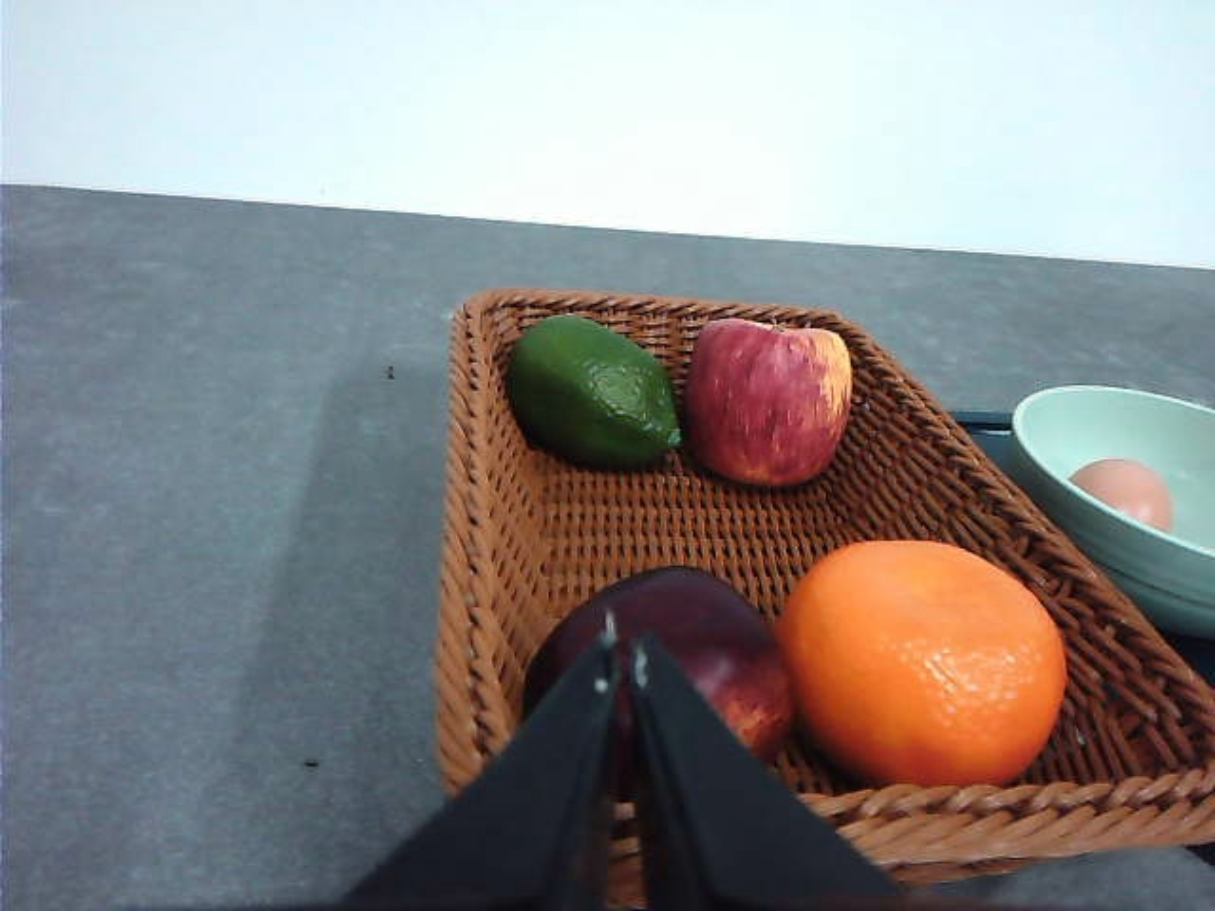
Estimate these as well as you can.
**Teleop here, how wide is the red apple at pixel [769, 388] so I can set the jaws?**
It measures about 6.8 centimeters.

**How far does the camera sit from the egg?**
Around 35.8 centimeters.

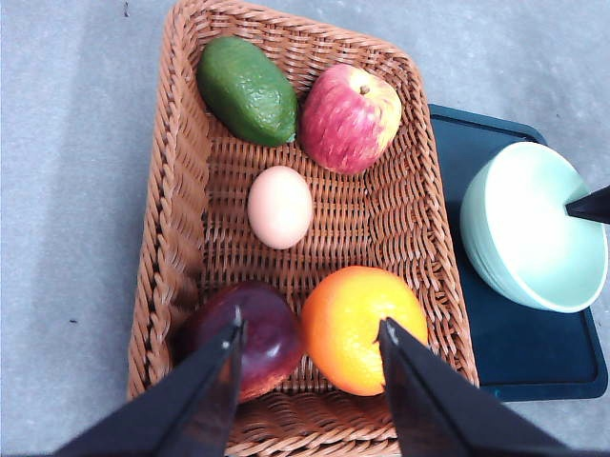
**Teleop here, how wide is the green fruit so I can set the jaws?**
It measures about 5.4 centimeters.

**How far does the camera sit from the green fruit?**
Around 29.0 centimeters.

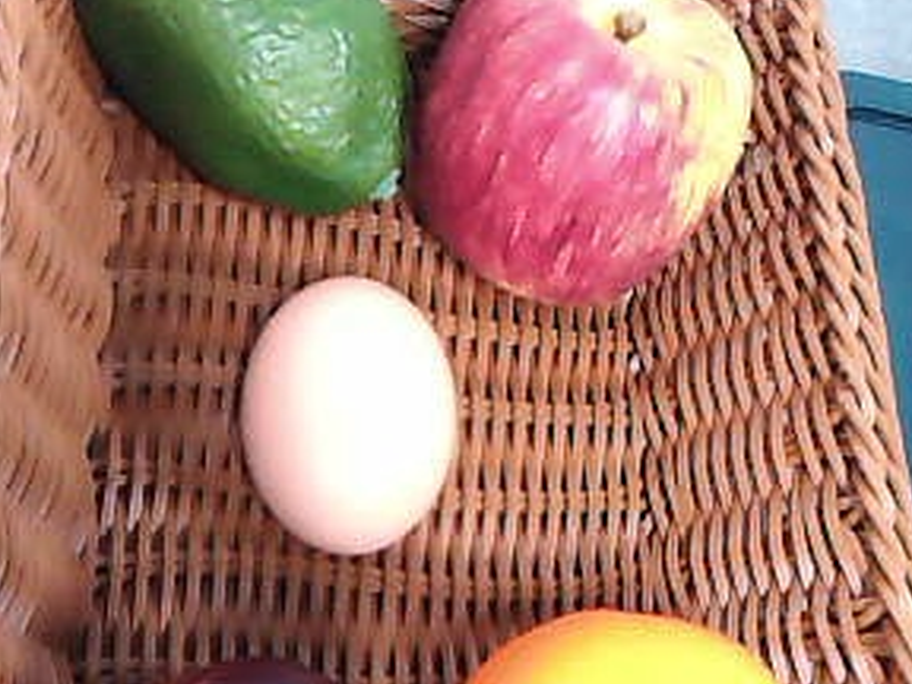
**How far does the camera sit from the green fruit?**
Around 29.0 centimeters.

